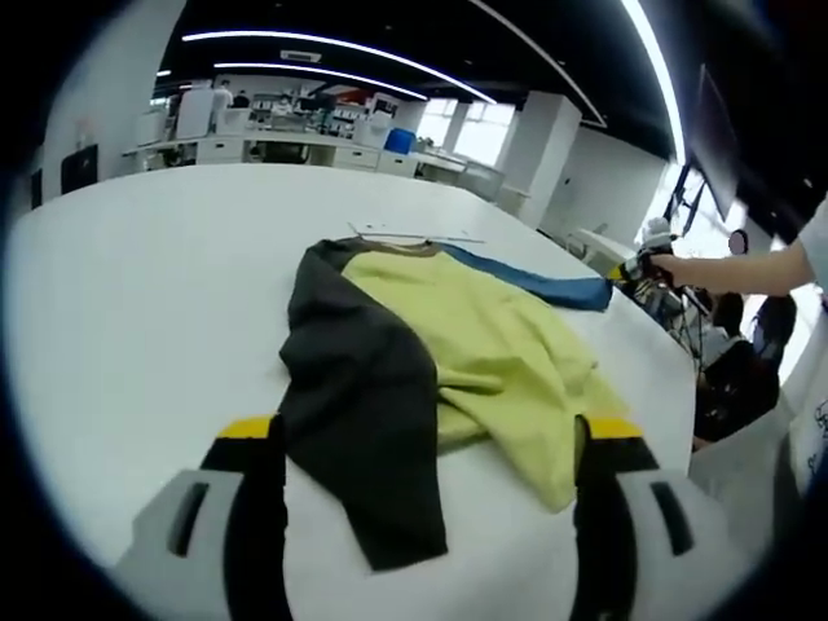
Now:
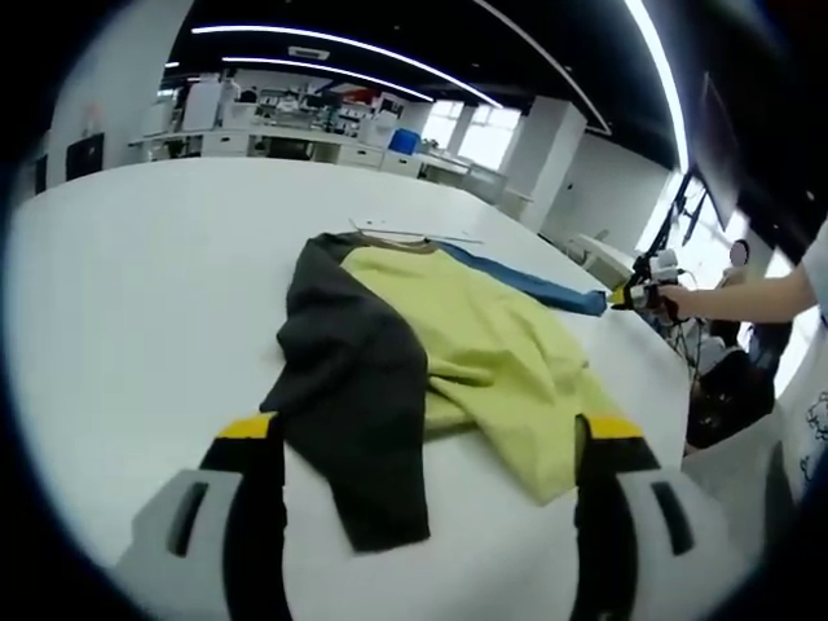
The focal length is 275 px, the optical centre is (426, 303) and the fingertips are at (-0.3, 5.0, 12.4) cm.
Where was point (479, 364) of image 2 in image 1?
[488, 371]
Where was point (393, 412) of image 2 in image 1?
[406, 427]
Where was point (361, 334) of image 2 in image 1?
[368, 347]
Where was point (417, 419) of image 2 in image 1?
[430, 434]
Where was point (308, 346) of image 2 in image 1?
[313, 362]
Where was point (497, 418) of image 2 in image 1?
[509, 427]
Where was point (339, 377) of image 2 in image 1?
[347, 393]
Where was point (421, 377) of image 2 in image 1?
[431, 389]
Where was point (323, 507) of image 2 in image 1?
[337, 528]
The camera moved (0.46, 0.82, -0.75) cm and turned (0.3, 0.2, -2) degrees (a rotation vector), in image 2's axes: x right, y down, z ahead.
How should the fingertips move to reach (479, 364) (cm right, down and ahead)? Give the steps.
Match in image 1: (488, 371)
Lens distortion: too large to triangulate
Depth ~ 23.1 cm
Right of the camera ~ 4.6 cm
Down from the camera ~ 5.2 cm
Offset = (right, down, depth) - fingertips = (4.6, 5.2, 23.1) - (-0.3, 5.0, 12.4) = (4.9, 0.2, 10.7) cm
Between the fingers? no
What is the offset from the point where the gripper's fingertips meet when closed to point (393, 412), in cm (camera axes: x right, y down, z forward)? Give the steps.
Match in image 1: (406, 427)
Lens distortion: too large to triangulate
Depth ~ 16.1 cm
Right of the camera ~ -2.0 cm
Down from the camera ~ 6.7 cm
Offset = (right, down, depth) - fingertips = (-2.0, 6.7, 16.1) - (-0.3, 5.0, 12.4) = (-1.7, 1.7, 3.7) cm
Between the fingers? no
